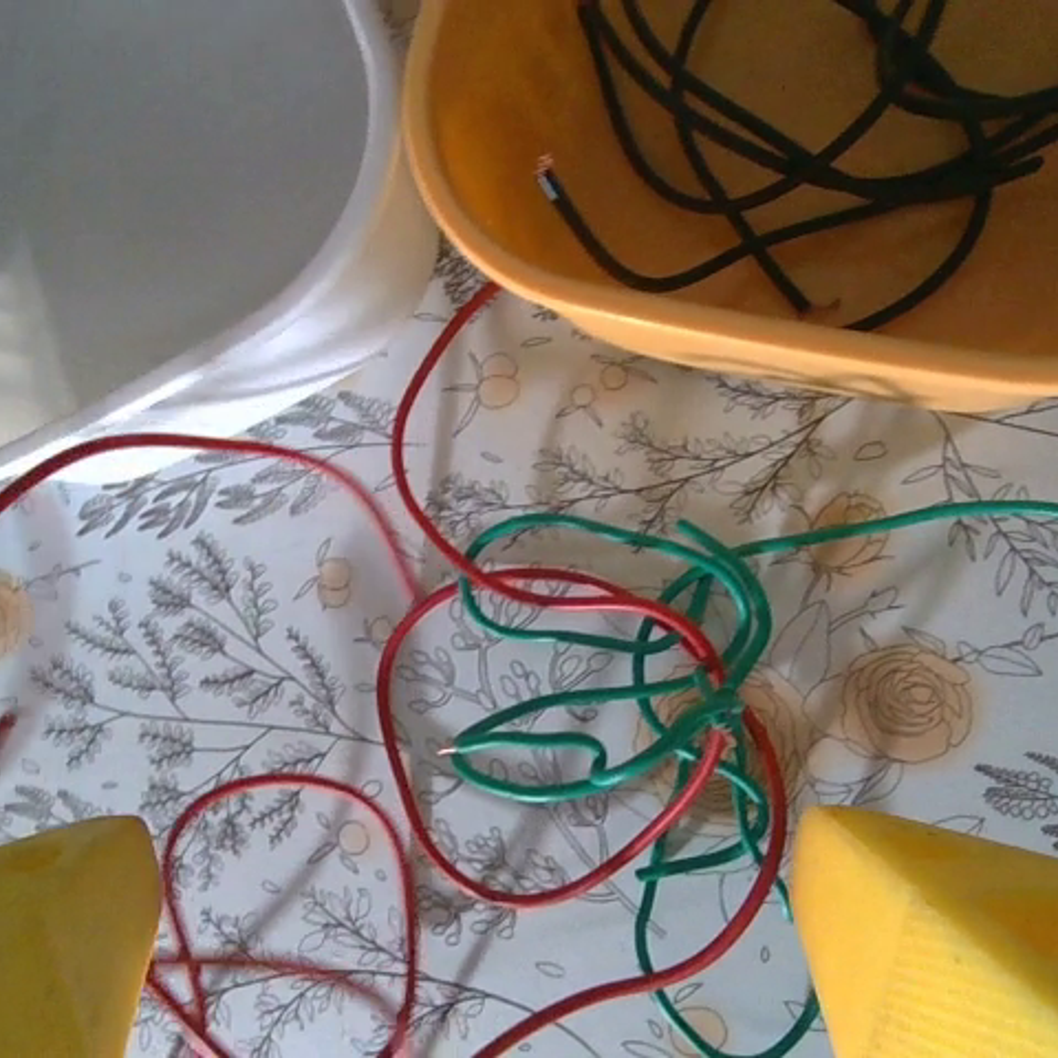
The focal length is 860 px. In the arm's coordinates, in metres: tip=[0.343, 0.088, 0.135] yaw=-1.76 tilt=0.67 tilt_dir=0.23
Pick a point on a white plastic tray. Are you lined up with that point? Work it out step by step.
White plastic tray: pixel (69, 219)
Spot straight below the gripper: (616, 761)
Gap right in the image: about -0.168 m
Gap up in the image: about 0.166 m
Image right, in the arm's axes = (cos(yaw), sin(yaw)) = (cos(-1.76), sin(-1.76)) = (-0.188, -0.982)
Image up, in the arm's axes = (-sin(yaw), cos(yaw)) = (0.982, -0.188)
Move = gap right * image right + gap up * image up = -0.168 * (-0.188, -0.982) + 0.166 * (0.982, -0.188) = (0.195, 0.134) m
Goal = tip + move = (0.343, 0.088) + (0.195, 0.134) = (0.538, 0.222) m
Distance to move = sqrt(0.195^2 + 0.134^2) = 0.237 m
Lined up (within 0.02 m)? 0.237 >= 0.02, so no
